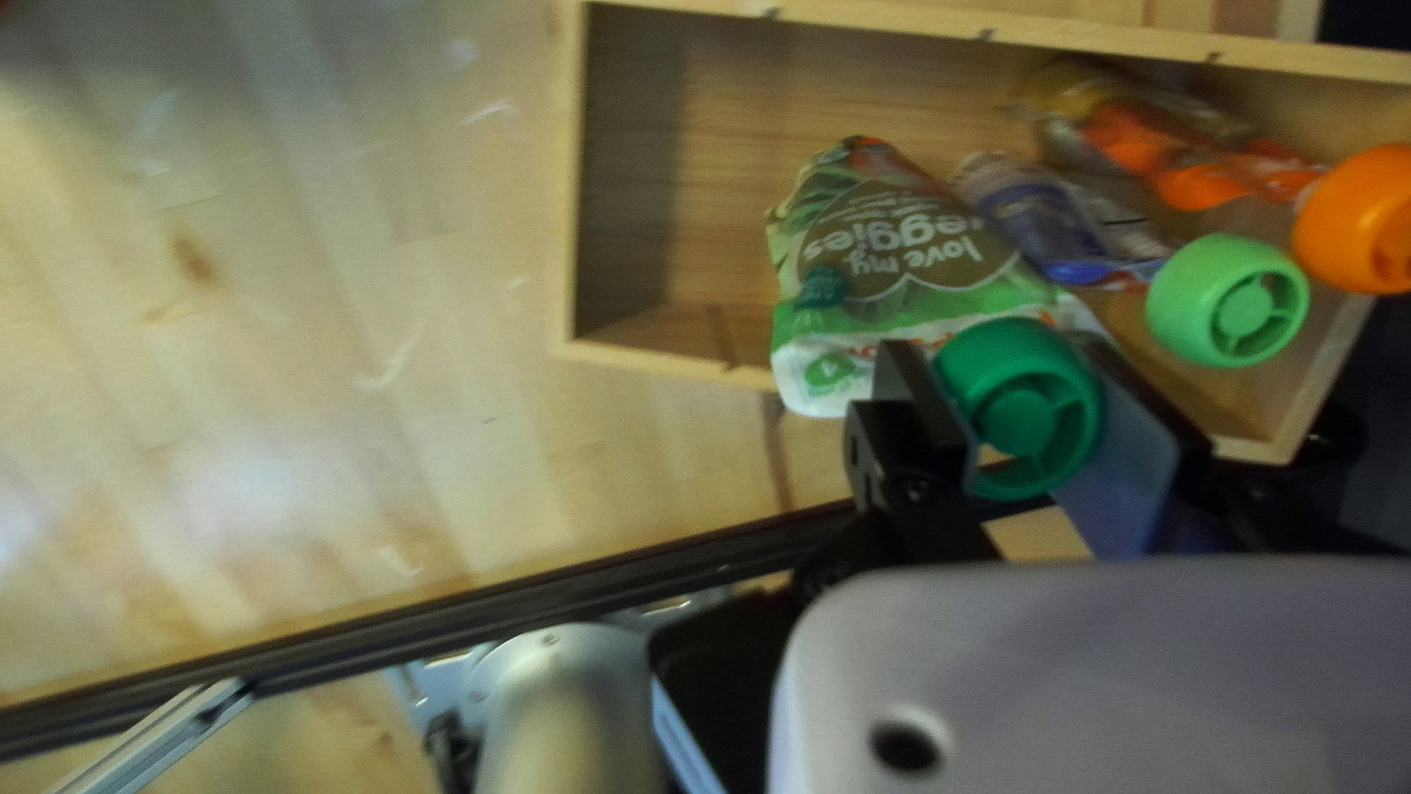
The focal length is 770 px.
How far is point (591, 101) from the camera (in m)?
0.290
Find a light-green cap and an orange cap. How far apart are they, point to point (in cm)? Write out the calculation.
Light-green cap: pixel (1227, 300), depth ≈ 18.5 cm
Orange cap: pixel (1359, 222), depth ≈ 18.2 cm
Difference in the image plane ≈ 3.4 cm
Depth difference = 18.5 - 18.2 = 0.3 cm
Straight-line distance = √(difference in the image plane² + depth difference²) = √(3.4² + 0.3²) = 3.4 cm
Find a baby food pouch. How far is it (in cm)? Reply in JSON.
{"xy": [898, 272], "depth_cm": 19.1}
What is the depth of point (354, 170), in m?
0.304
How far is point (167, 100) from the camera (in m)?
0.287
